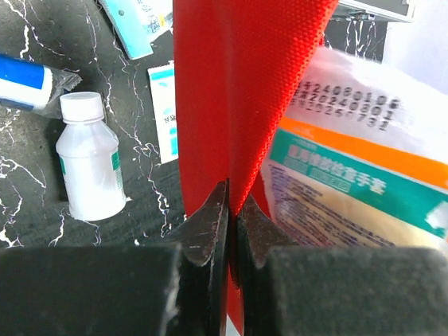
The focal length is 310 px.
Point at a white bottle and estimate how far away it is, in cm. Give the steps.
Pixel: (87, 144)
Edges: (80, 92), (96, 220)
Size in the image = √((96 − 80)² + (220 − 92)²) = 129 px
True size ≈ 10.3 cm
Distance = focal length × true size ÷ size in the image = 310 × 10.3 ÷ 129 = 24.8 cm
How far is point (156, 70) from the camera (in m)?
0.296
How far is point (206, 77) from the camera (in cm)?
14.7
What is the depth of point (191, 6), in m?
0.146
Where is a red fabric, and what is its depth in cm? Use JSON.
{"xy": [252, 14], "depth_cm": 10.8}
